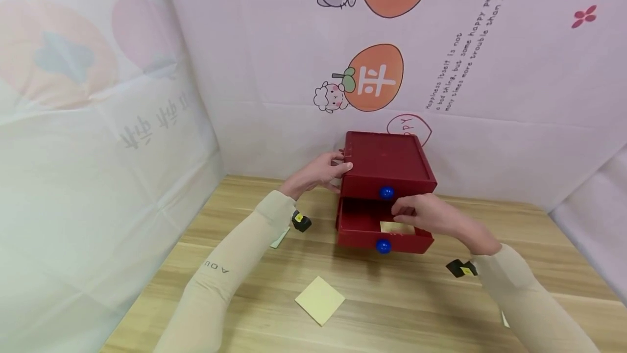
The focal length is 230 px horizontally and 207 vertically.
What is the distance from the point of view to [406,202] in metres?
0.44

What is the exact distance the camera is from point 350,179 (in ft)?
1.59

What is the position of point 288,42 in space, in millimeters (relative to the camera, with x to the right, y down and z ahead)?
(-39, -304, 479)

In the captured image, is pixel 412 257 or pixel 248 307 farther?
pixel 412 257

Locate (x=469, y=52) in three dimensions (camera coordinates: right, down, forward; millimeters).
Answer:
(315, -266, 452)

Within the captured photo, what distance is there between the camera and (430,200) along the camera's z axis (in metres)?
0.40

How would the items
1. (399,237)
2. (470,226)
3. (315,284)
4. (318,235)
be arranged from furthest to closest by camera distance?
(318,235) → (315,284) → (399,237) → (470,226)

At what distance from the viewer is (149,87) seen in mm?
447

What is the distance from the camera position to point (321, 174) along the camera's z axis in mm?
444

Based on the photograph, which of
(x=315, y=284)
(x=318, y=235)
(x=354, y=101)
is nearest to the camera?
(x=315, y=284)

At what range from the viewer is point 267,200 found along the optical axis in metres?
0.41

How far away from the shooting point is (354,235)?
0.48 metres

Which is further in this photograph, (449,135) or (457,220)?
(449,135)

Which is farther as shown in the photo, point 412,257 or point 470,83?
point 412,257

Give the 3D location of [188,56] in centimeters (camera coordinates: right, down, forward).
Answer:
(-27.2, -30.2, 53.1)

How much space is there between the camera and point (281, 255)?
57.3cm

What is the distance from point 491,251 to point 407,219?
0.14 m

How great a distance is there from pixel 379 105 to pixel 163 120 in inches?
19.22

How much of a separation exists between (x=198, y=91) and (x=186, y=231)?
0.41 metres

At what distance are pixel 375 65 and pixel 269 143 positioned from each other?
1.168ft

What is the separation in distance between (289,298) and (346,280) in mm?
134

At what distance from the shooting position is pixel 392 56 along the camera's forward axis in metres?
0.48

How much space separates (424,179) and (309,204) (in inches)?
13.52
